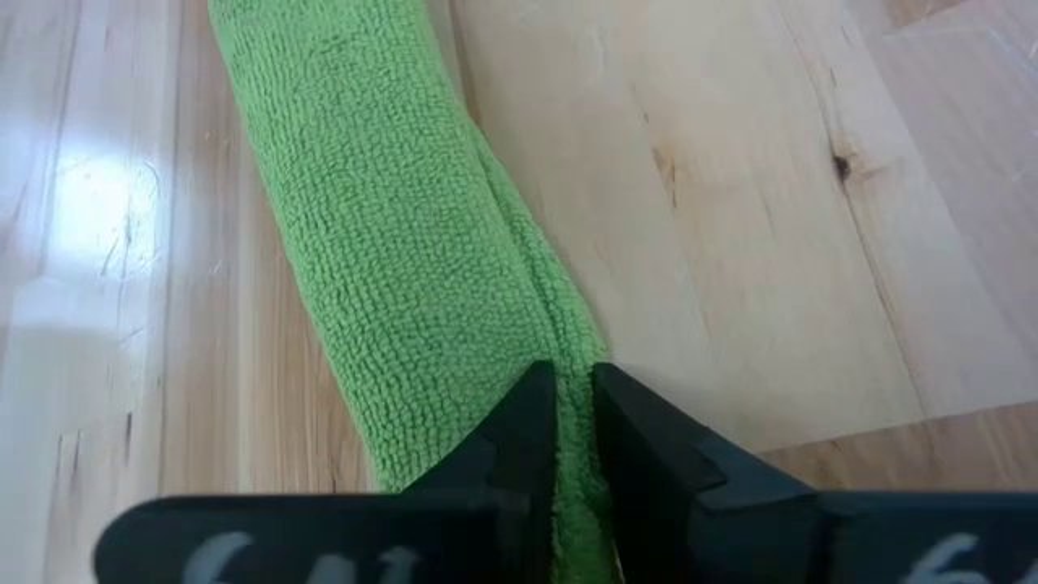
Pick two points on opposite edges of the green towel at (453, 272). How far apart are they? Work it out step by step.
Physical size ≈ 4.7 cm
Endpoints: (317, 328), (542, 236)
Apparent size = √((542 - 317)² + (328 - 236)²) = 243 px
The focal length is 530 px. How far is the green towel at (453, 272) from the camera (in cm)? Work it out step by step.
Distance from the camera = focal length · physical size / apparent size = 530 · 4.7 / 243 = 10.3 cm
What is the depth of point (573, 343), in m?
0.097
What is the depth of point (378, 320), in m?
0.100
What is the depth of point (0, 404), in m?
0.146
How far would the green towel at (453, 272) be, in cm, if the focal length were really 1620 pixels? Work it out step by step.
Distance from the camera = focal length · physical size / apparent size = 1620 · 4.7 / 243 = 31.3 cm
